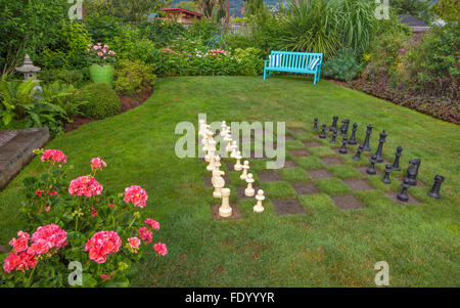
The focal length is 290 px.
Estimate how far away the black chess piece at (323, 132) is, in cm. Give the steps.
Opposite edges: (324, 123), (323, 138)
True size ≈ 30.8 cm
Size in pixels = sqrt((324 - 323)^2 + (138 - 123)^2) = 15 px
Depth = focal length * true size / size in pixels = 290 * 30.8 / 15 = 595.5 cm
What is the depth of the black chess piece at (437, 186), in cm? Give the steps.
Opposite edges: (439, 174), (433, 198)
True size ≈ 30.9 cm
Size in pixels = sqrt((439 - 433)^2 + (198 - 174)^2) = 25 px
Depth = focal length * true size / size in pixels = 290 * 30.9 / 25 = 358.4 cm
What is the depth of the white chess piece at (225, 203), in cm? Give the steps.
Opposite edges: (225, 187), (225, 217)
True size ≈ 33.6 cm
Size in pixels = 217 - 187 = 30 px
Depth = focal length * true size / size in pixels = 290 * 33.6 / 30 = 324.8 cm
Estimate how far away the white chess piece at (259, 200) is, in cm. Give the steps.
Opposite edges: (260, 189), (258, 212)
True size ≈ 27.2 cm
Size in pixels = sqrt((260 - 258)^2 + (212 - 189)^2) = 23 px
Depth = focal length * true size / size in pixels = 290 * 27.2 / 23 = 343.0 cm
